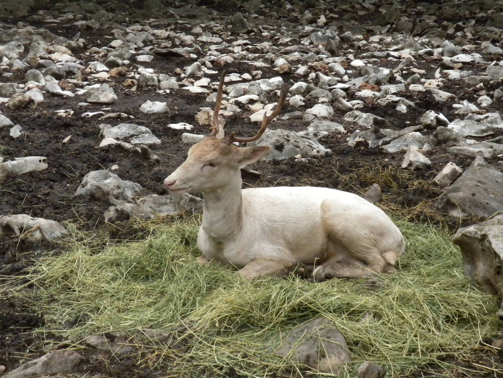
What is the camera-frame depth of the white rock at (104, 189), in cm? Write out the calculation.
Edge pixels: (82, 180), (140, 192)
Physical size across the view ~ 33.2 cm
Size in pixels = sqrt((140 - 82)**2 + (192 - 180)**2) = 59 px
Focal length ~ 1040 px
Depth = focal length * physical size / size in pixels = 1040 * 33.2 / 59 = 585.2 cm
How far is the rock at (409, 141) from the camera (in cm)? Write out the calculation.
Edge pixels: (381, 147), (431, 145)
Physical size across the view ~ 33.7 cm
Size in pixels = sqrt((431 - 381)**2 + (147 - 145)**2) = 50 px
Depth = focal length * physical size / size in pixels = 1040 * 33.7 / 50 = 701.0 cm
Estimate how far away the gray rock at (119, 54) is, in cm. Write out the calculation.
Edge pixels: (107, 56), (131, 53)
Physical size across the view ~ 25.2 cm
Size in pixels = sqrt((131 - 107)**2 + (56 - 53)**2) = 24 px
Depth = focal length * physical size / size in pixels = 1040 * 25.2 / 24 = 1092.0 cm
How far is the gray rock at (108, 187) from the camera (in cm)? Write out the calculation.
Edge pixels: (82, 179), (142, 191)
Physical size across the view ~ 33.5 cm
Size in pixels = sqrt((142 - 82)**2 + (191 - 179)**2) = 61 px
Depth = focal length * physical size / size in pixels = 1040 * 33.5 / 61 = 571.1 cm
